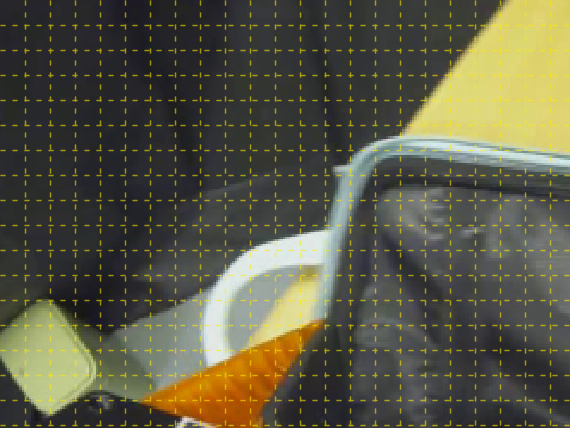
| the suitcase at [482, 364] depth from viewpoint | 24.3 cm |
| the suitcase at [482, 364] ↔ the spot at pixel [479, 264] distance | 7.1 cm |
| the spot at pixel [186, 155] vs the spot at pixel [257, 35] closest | The spot at pixel [257, 35] |
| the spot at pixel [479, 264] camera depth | 26.3 cm |
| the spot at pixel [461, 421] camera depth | 23.6 cm |
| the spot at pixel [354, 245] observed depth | 28.2 cm |
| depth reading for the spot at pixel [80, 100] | 64.0 cm |
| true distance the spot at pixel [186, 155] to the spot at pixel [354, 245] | 65.4 cm |
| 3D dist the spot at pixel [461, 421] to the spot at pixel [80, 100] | 65.5 cm |
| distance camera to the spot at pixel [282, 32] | 78.0 cm |
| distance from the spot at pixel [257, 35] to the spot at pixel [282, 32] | 5.4 cm |
